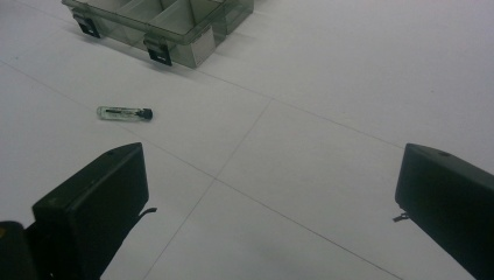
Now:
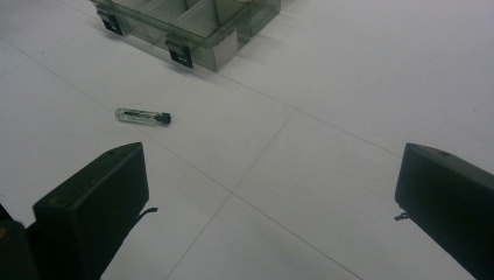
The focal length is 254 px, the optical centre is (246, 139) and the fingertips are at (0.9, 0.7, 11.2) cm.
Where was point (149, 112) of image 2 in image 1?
[131, 109]
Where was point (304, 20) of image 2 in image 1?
[277, 18]
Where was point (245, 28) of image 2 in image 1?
[220, 26]
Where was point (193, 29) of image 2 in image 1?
[171, 28]
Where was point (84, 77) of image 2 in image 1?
[63, 80]
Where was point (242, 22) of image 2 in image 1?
[218, 20]
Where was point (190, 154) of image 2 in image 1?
[173, 146]
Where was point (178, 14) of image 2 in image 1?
[155, 15]
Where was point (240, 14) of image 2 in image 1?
[215, 13]
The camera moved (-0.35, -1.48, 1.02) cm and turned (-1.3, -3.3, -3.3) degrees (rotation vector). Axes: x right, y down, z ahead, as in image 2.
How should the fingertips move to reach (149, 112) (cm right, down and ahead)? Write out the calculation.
In image 1: (131, 109)
Lens distortion: small
Without the rotation = (131, 109) rotated by (1.3, 3.3, 3.3) degrees = (150, 98)
Shift in y = 98 - 112 = -14 px
Pixels from centre = 98 - 139 = -41 px
Depth = (focal length * move down - pixels from centre * move ahead) / shift = (254 * (-1.48) - (-41) * 1.02) / (-14) = (-375.92 - (-41.82)) / (-14) = -334.1 / (-14) = 23.9 cm
Right of the camera = (x - centre x) * depth / focal length = (149 - 246) * 23.9 / 254 = -9.1 cm
Down from the camera = (y - centre y) * depth / focal length = (112 - 139) * 23.9 / 254 = -2.5 cm
From the fingertips = (right, down, depth) - fingertips = (-9.1, -2.5, 23.9) - (0.9, 0.7, 11.2) = (-10.0, -3.2, 12.7) cm
Between the fingers? no
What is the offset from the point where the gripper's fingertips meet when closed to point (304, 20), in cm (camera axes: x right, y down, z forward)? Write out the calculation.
In image 1: (277, 18)
Lens distortion: small
Without the rotation = (277, 18) rotated by (1.3, 3.3, 3.3) degrees = (300, 12)
Shift in y = 12 - 20 = -8 px, too small to triangulate
Depth ≈ 29.4 cm
Right of the camera ≈ 6.8 cm
Down from the camera ≈ -13.9 cm
From the fingertips = (right, down, depth) - fingertips = (6.8, -13.9, 29.4) - (0.9, 0.7, 11.2) = (5.9, -14.6, 18.2) cm
Between the fingers? no
